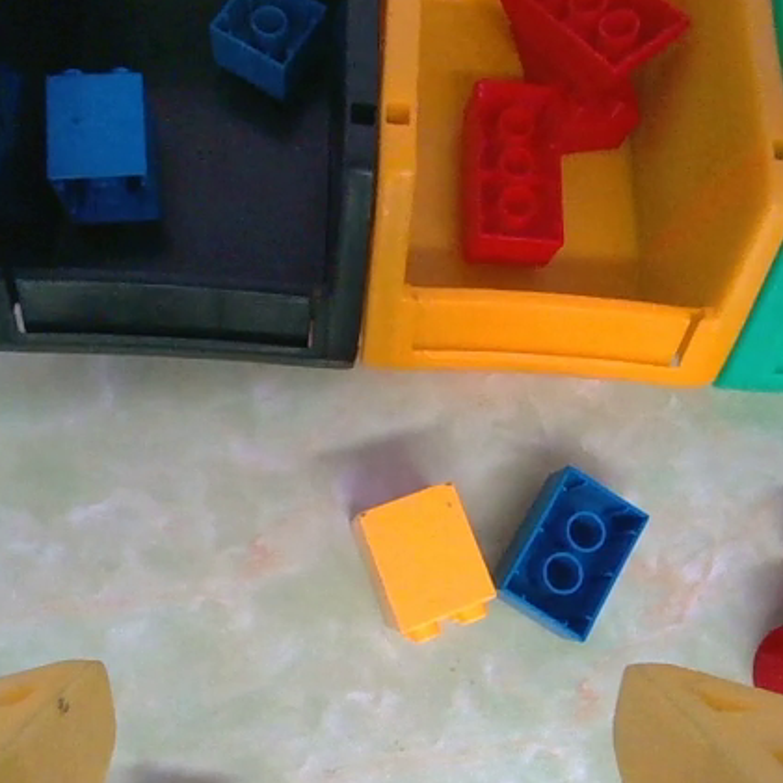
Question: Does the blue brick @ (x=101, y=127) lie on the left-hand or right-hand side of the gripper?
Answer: Left.

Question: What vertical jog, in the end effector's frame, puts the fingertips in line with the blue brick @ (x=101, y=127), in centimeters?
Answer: 4.1 centimetres up.

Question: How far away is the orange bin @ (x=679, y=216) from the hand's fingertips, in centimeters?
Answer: About 22.0 centimetres.

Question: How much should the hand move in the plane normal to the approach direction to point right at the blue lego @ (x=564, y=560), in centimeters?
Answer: 6.6 centimetres to the right, then 8.4 centimetres down.

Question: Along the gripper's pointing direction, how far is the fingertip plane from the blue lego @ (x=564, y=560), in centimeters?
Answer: About 12.1 centimetres.

